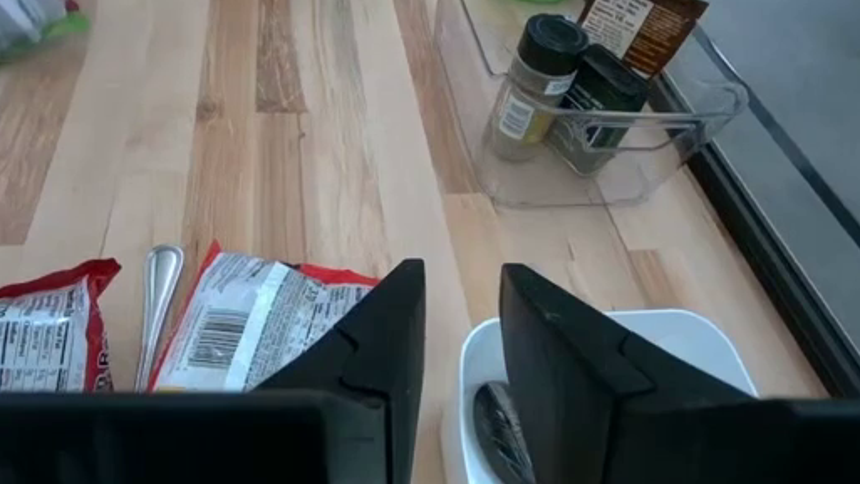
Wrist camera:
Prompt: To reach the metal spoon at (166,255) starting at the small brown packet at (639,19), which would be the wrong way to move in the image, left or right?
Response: right

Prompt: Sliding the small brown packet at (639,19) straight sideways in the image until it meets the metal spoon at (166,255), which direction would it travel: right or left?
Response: left

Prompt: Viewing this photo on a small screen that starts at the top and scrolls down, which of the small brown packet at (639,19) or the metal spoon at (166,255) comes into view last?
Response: the metal spoon

